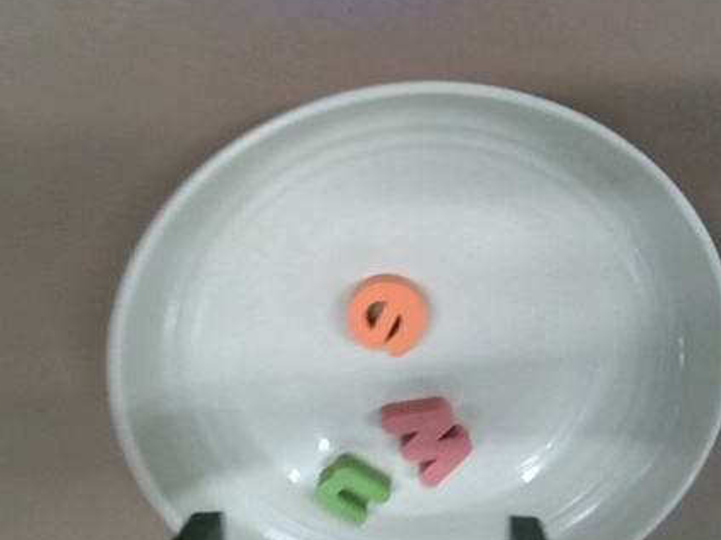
Prompt: closer one? the point at (377, 138) / the point at (87, 307)
Response: The point at (377, 138).

Prompt: quick q: the point at (311, 281) under 30 centimeters from the cam?
Response: Yes.

Prompt: Does the photo show a beige plate?
Response: Yes.

